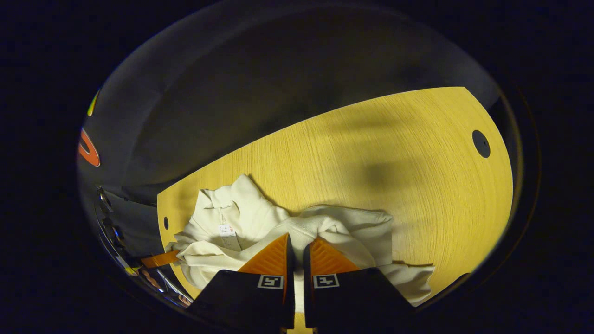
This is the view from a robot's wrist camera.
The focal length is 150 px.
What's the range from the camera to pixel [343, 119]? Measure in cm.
25.0 cm.
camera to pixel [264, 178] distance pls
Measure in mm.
270 mm.
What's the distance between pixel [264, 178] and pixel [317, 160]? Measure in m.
0.104 m.
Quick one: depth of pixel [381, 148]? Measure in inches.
8.2 in.
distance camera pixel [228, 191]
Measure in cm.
27.4 cm.
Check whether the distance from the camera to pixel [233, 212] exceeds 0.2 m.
Yes.
